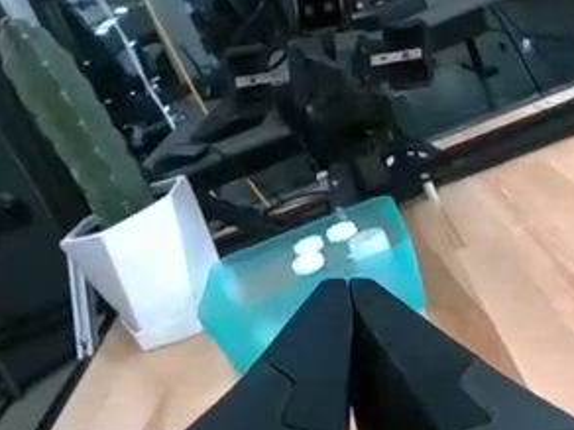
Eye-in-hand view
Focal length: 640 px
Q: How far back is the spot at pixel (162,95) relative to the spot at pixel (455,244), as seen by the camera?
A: The gap is 3204 mm.
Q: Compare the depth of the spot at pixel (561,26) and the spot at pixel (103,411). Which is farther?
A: The spot at pixel (561,26) is further.
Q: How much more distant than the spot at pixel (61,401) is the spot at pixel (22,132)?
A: It's 103 mm deeper.
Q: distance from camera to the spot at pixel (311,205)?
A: The camera is 813 mm from the spot at pixel (311,205).
